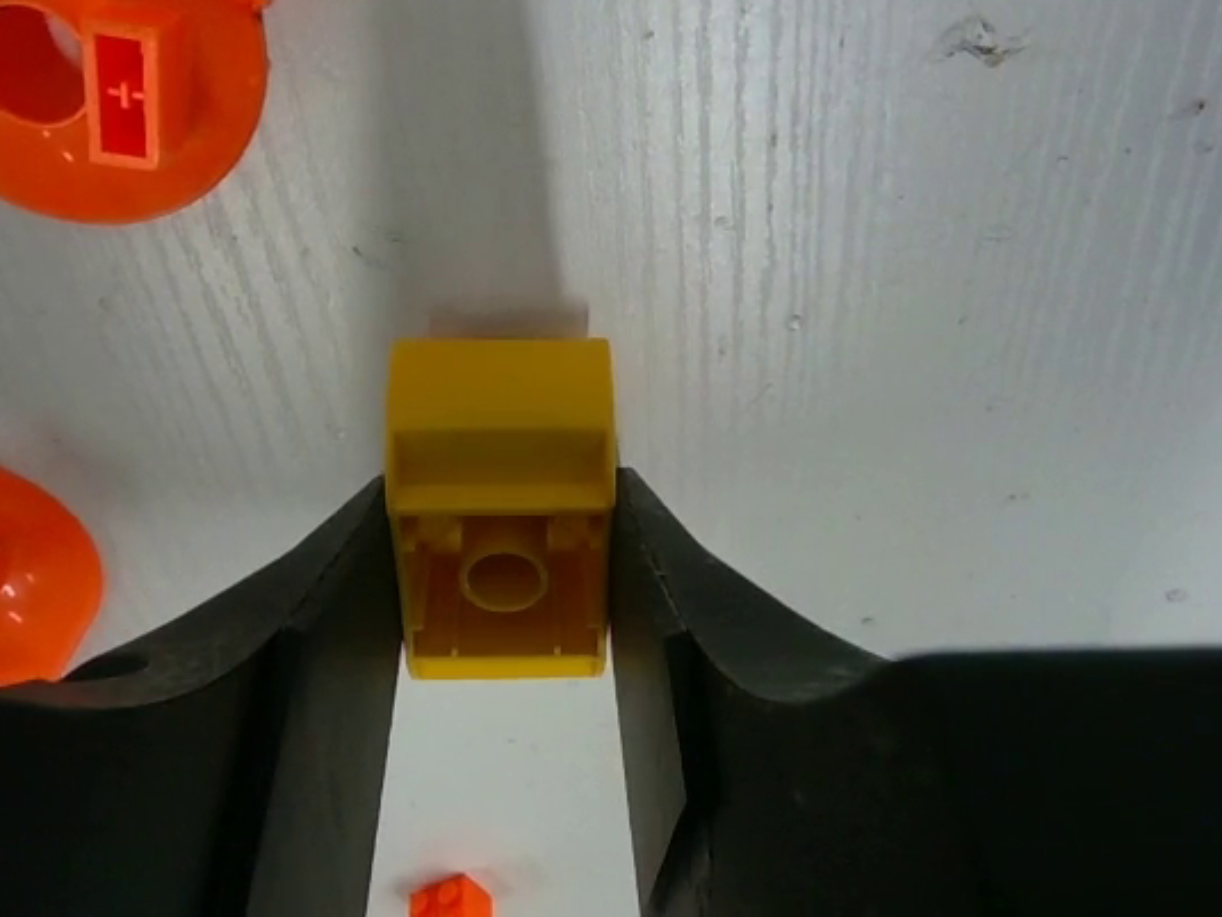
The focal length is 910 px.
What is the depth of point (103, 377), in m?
0.14
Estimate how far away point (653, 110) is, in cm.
12.0
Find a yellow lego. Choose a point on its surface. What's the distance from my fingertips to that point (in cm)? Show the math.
Where the fingertips would meet: at (508, 492), depth ≈ 14.9 cm
Yellow lego: at (502, 425), depth ≈ 12.2 cm
Forward = object depth − fingertip depth = 12.2 − 14.9 = -2.7 cm
Right of the fingertips ≈ 0.0 cm
Down from the fingertips ≈ -1.3 cm
Straight-line distance = √(forward² + right² + down²) = √((-2.7)² + 0.0² + (-1.3)²) = 3.0 cm
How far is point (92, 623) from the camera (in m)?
0.16
